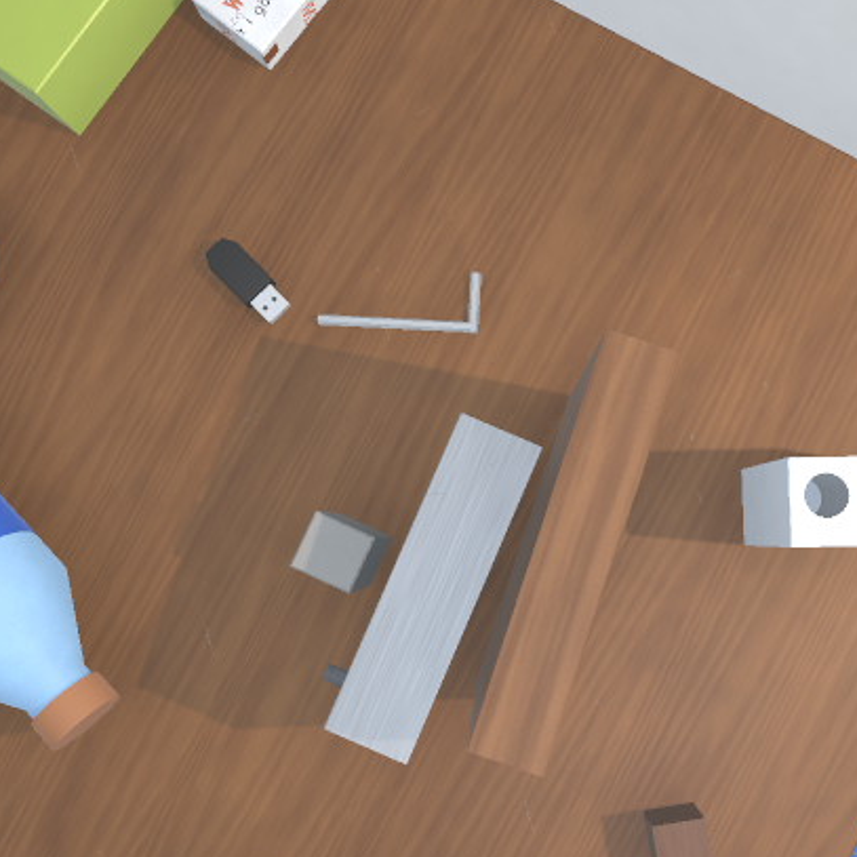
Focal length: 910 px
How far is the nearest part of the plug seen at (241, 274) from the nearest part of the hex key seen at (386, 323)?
1.2cm
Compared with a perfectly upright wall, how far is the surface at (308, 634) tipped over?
90 deg
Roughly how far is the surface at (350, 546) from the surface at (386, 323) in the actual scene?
11.1cm
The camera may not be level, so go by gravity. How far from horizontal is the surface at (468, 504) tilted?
0 deg
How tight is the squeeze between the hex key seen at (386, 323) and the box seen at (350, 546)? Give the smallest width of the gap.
8.2cm
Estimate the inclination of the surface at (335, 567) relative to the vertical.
90 deg
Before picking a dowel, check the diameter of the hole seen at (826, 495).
1.6cm
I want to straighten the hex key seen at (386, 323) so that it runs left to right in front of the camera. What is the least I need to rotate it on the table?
3 deg
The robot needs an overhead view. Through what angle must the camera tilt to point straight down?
8 deg
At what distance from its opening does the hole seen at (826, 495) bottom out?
2.8cm
